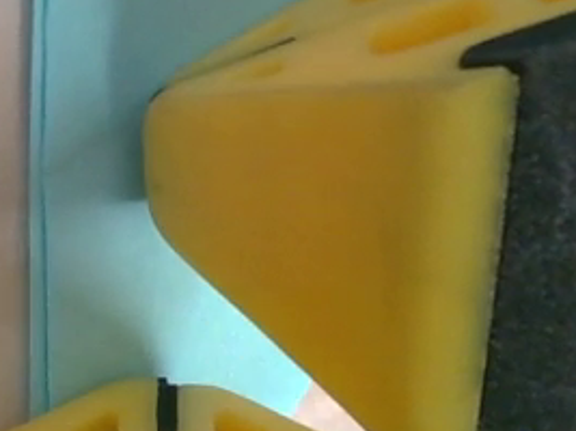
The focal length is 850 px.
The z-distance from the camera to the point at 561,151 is 2 inches.
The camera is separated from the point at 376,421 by 3 inches.
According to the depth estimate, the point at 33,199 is 3 inches from the camera.
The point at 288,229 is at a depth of 3 inches.
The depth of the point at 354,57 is 3 inches.
